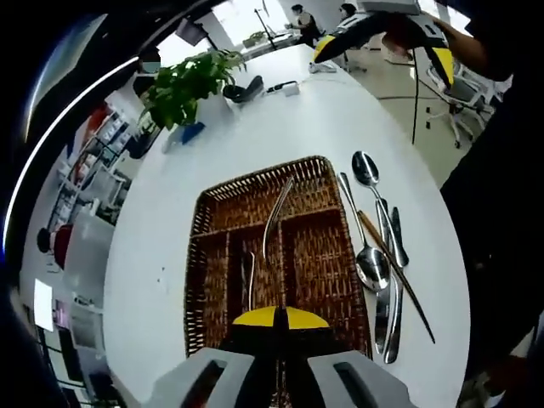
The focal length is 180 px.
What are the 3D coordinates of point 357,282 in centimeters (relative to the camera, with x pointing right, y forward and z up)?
(8.0, 17.2, -6.7)

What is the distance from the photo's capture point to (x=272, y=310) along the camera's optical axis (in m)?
0.094

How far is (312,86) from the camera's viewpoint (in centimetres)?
47.9

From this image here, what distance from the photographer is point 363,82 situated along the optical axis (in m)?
1.497

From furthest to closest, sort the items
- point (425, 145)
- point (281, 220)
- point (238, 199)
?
point (425, 145) → point (238, 199) → point (281, 220)

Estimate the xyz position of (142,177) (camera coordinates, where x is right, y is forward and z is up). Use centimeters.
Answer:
(-71.8, 69.7, 21.9)

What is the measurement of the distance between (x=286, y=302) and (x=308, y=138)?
0.324 meters

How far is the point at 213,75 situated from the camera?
37.1 cm

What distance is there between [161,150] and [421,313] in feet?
3.671

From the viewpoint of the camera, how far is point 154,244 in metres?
0.411

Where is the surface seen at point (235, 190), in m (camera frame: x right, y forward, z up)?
(-0.088, 0.326, 0.054)

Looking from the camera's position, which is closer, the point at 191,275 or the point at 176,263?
the point at 191,275

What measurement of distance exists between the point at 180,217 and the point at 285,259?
0.322 metres

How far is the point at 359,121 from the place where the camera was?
0.337 m

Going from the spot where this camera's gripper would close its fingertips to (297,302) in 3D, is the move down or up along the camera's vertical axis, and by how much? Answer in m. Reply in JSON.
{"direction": "down", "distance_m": 0.061}

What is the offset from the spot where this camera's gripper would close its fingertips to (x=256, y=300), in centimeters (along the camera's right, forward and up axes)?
(-3.6, 12.1, -6.9)

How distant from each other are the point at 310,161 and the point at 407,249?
19.9cm

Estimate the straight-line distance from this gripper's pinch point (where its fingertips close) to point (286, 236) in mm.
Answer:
129

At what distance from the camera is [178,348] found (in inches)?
10.03

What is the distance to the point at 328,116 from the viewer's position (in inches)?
14.88

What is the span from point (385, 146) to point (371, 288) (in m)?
0.264

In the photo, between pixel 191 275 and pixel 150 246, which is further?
pixel 150 246

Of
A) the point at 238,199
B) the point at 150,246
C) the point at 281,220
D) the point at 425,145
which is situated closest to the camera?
the point at 281,220

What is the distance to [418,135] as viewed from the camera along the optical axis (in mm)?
1006

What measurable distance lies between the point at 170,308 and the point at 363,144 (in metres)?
0.531

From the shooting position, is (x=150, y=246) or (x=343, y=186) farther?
(x=150, y=246)

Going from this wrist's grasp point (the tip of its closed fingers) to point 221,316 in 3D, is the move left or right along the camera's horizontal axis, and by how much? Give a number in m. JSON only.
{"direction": "left", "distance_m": 0.097}
